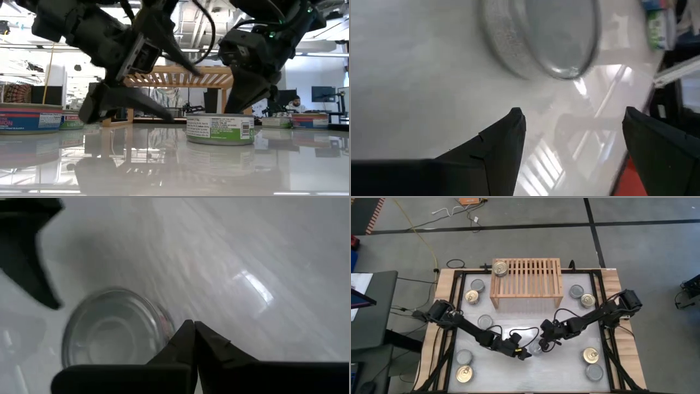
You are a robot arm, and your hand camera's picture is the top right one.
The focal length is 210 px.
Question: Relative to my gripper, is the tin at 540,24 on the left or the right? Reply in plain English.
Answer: In this image, the tin at 540,24 sits on the gripper's left.

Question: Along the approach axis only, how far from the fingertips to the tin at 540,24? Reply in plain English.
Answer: The forward offset of the tin at 540,24 from the gripper's fingertips along the gripper's pointing direction is 1.4 centimetres.

